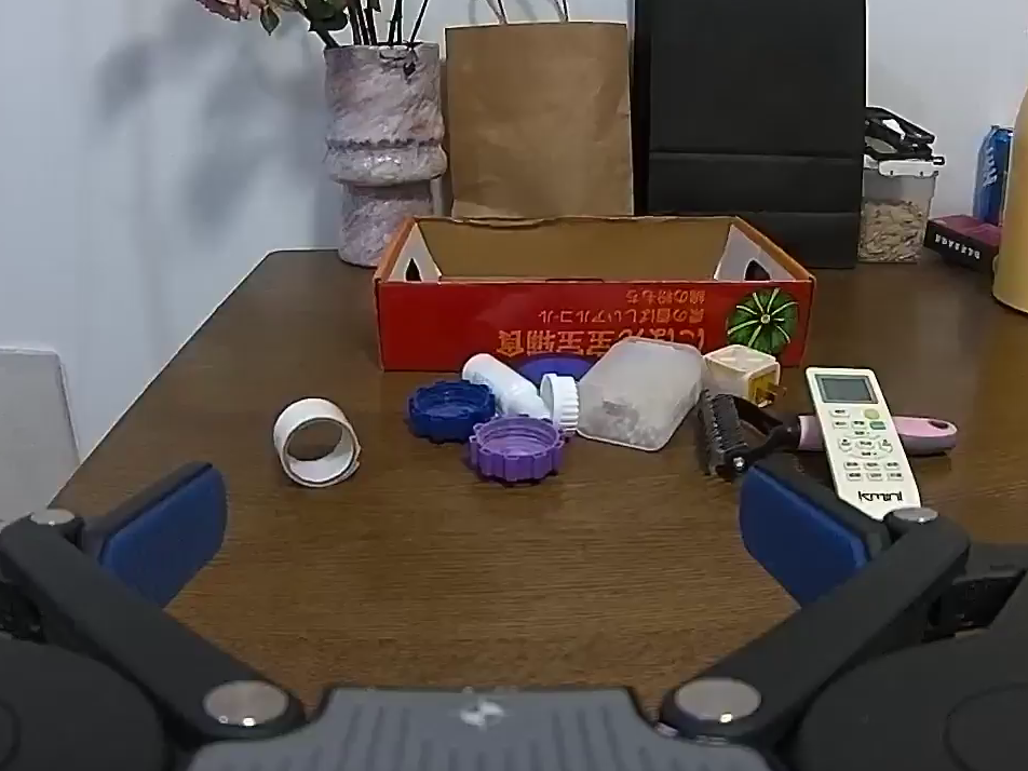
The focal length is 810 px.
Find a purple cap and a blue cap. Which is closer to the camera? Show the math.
Purple cap: pixel (510, 447), depth ≈ 44.4 cm
Blue cap: pixel (444, 408), depth ≈ 50.3 cm
Depths: 44.4 < 50.3
Answer: purple cap
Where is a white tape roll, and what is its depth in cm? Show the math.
Pixel: (336, 467)
Endpoints: (295, 402), (335, 483)
Span in the image = sqrt((335 - 295)^2 + (483 - 402)^2) = 90 px
Real span ≈ 5.2 cm
Distance = focal length * real span / span in the image = 810 * 5.2 / 90 = 46.8 cm
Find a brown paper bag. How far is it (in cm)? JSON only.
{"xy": [540, 131], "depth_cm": 88.2}
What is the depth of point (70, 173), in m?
0.968
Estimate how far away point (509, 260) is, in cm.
80.7
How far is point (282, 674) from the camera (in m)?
0.293
